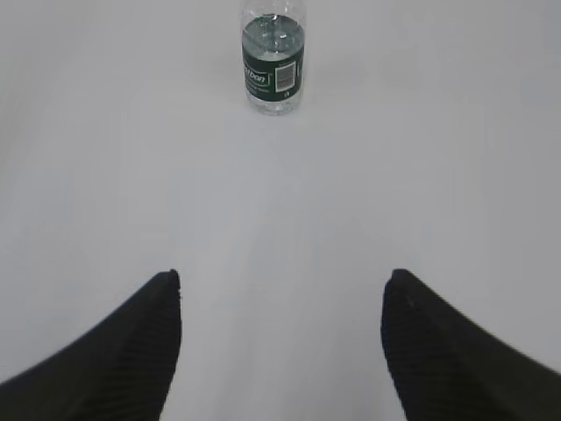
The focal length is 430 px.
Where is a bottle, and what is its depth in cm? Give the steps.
Pixel: (274, 63)
Edges: (242, 57), (303, 57)
Span in pixels = 303 - 242 = 61 px
Actual span ≈ 5.6 cm
Depth = focal length * actual span / span in pixels = 430 * 5.6 / 61 = 39.5 cm
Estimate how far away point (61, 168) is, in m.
0.413
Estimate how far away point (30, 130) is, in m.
0.438
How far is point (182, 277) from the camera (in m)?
0.357
